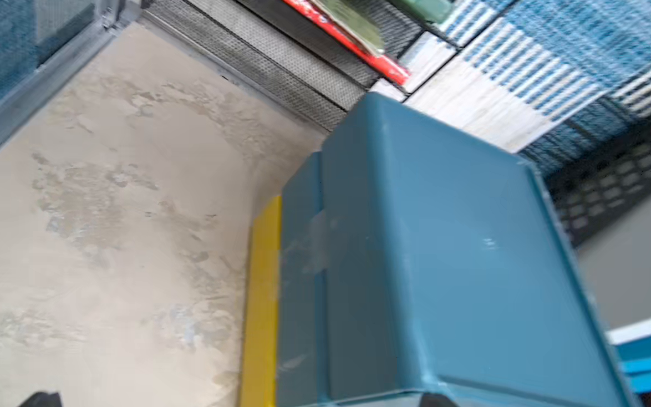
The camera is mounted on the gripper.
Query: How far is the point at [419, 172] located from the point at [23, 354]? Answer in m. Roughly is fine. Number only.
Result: 0.33
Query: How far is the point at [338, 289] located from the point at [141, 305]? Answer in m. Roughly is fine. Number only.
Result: 0.20
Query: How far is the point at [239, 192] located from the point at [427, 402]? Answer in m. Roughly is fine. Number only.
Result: 0.39
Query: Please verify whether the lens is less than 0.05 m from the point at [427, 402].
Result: No
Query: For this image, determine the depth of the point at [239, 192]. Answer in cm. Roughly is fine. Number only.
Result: 47
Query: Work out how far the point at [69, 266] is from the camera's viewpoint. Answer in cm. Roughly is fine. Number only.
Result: 30
